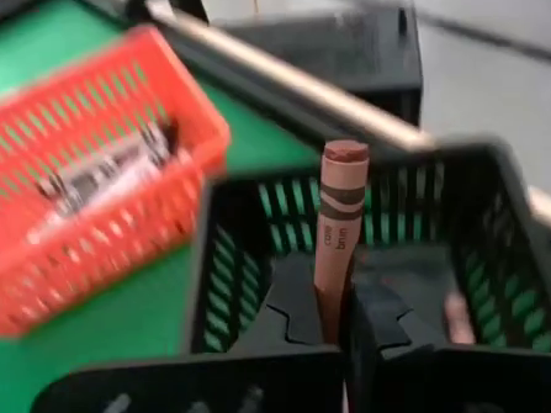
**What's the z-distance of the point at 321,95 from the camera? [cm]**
23.3 cm

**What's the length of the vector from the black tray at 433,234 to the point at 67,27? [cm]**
37.5 cm

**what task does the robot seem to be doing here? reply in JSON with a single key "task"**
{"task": "picking up or placing a crayon at a black basket, possibly sorting items between baskets"}

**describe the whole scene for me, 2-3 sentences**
A black gripper holds a brown crayon upright in front of a black plastic basket. To the left, a red-orange basket with a few small items in it sits on a green surface. Behind them are a long light-coloured rod and a dark box-like object, with the background blurred.

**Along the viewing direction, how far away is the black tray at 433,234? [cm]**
17.0 cm

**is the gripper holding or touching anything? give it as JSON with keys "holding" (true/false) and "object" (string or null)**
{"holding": true, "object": "brown crayon"}

